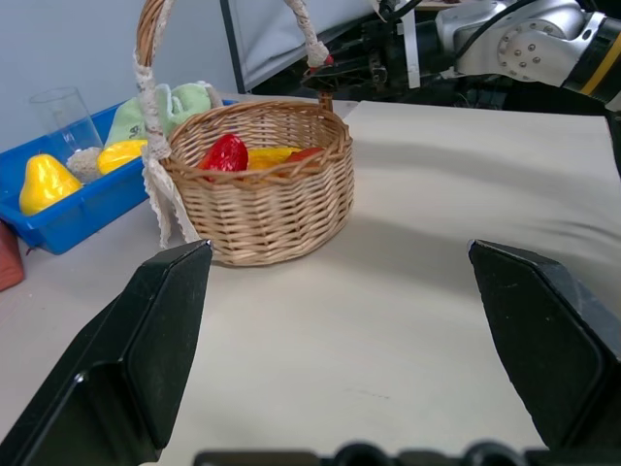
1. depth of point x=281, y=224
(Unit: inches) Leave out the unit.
13.5
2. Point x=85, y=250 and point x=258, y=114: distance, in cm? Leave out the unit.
26.0
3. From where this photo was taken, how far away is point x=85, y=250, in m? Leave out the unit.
0.448
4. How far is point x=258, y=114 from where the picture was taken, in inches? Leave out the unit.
18.1
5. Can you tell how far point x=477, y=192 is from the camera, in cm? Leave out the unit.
44.1
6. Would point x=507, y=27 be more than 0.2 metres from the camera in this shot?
Yep.
